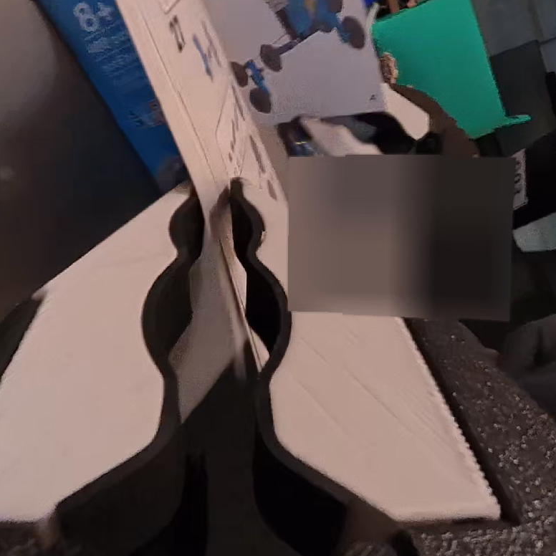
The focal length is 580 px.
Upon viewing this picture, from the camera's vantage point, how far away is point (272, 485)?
0.248 ft

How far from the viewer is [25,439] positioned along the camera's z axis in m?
0.070

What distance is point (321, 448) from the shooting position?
0.240 feet

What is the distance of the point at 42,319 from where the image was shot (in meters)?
0.087

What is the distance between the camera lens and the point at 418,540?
2.57 inches
